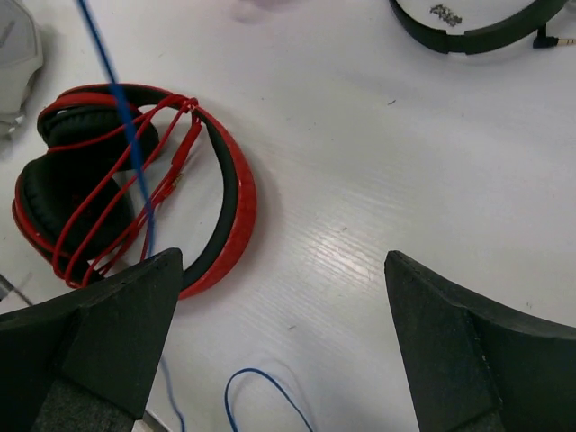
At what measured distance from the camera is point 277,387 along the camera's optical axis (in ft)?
0.78

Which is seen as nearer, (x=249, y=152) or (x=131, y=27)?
(x=249, y=152)

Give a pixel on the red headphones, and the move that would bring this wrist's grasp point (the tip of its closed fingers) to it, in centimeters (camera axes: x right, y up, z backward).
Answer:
[228, 193], offset (-4.1, 3.3, -9.8)

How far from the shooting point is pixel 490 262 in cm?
22.3

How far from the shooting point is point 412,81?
27.5cm

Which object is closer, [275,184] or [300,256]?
[300,256]

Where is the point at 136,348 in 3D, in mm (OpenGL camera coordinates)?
(-49, -42, -108)

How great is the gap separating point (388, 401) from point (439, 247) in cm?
10.3

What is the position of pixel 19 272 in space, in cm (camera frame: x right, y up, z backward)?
(-26.9, -5.7, -33.9)

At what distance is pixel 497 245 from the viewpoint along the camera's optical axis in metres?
0.22

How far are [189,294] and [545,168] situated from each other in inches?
10.12

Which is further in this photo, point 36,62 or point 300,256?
point 36,62

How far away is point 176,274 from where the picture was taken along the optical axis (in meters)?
0.14

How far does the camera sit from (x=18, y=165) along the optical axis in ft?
1.26

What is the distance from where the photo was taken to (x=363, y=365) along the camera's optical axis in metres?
0.23

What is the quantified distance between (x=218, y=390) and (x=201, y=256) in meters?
0.10

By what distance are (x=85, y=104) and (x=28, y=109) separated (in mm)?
217

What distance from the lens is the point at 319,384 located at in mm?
232
